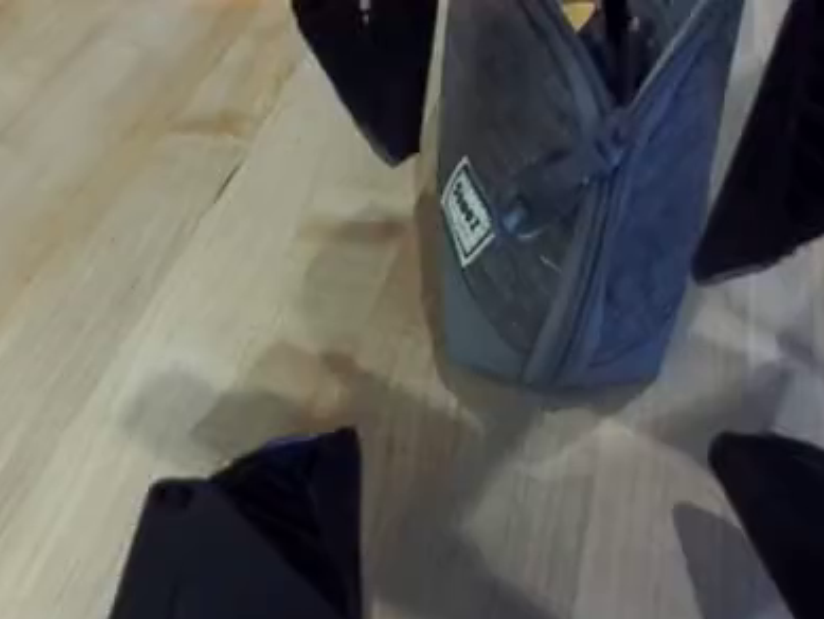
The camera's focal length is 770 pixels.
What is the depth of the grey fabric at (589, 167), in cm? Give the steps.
Real span ≈ 10.3 cm
Endpoints: (589, 49), (589, 386)
Span in pixels = 386 − 49 = 337 px
Distance from the camera = focal length × real span / span in pixels = 770 × 10.3 / 337 = 23.5 cm
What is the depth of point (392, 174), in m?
0.352
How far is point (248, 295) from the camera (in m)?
0.312
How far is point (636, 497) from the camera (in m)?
0.244
